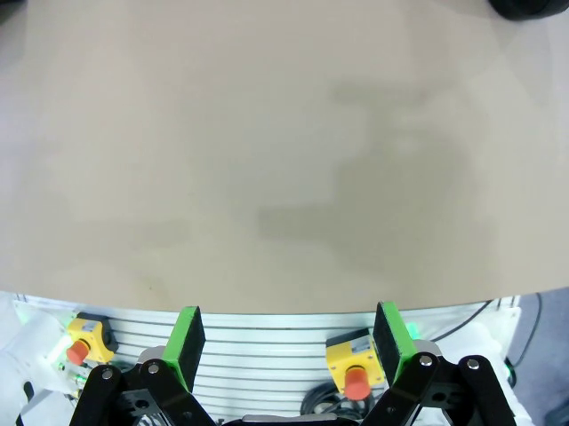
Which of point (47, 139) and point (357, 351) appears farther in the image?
point (357, 351)

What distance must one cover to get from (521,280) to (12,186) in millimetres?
628

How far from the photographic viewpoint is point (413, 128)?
0.25m

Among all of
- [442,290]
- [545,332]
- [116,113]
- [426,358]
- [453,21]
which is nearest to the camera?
[426,358]

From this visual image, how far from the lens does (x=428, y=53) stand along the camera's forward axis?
0.23 m

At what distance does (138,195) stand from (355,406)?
19.88 inches

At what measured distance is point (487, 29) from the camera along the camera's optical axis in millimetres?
215

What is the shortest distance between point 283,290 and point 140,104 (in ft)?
0.74

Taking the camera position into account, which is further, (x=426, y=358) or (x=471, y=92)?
(x=471, y=92)

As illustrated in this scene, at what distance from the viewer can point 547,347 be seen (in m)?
1.32

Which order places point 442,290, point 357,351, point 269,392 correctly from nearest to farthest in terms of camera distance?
1. point 442,290
2. point 357,351
3. point 269,392

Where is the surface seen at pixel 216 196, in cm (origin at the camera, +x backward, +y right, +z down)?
(-29.0, -6.2, -2.1)

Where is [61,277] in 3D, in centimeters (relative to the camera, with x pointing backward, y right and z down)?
(-34.4, -28.9, 7.5)

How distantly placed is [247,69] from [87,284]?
0.31 m

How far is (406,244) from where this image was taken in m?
0.29

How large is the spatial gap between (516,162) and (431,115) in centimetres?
10.3

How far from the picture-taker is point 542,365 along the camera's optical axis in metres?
1.37

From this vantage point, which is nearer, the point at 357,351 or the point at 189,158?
the point at 189,158

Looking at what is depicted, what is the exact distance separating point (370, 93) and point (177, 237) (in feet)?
0.73

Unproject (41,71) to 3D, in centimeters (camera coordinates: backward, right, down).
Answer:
(-26.1, -27.5, -16.8)

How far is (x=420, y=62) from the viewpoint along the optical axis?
0.23m

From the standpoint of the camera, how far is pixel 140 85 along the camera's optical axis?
0.859 feet

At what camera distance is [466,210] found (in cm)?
27.2
